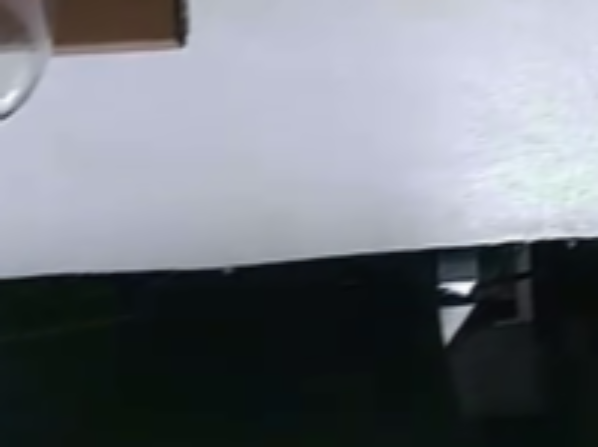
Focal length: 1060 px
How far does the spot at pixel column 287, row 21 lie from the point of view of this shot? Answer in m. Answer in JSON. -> {"value_m": 0.370}
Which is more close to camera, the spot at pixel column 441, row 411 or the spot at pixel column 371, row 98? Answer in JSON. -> {"value": "spot at pixel column 371, row 98"}
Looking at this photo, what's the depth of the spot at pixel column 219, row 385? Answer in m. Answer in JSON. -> {"value_m": 0.645}
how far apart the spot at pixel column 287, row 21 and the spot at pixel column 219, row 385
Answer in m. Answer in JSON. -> {"value_m": 0.324}
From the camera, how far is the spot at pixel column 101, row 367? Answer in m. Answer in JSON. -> {"value_m": 0.653}
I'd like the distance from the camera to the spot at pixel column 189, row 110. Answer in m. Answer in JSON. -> {"value_m": 0.415}
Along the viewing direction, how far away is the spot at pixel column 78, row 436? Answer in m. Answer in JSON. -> {"value_m": 0.630}
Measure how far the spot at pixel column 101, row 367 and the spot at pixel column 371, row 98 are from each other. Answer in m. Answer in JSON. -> {"value_m": 0.312}
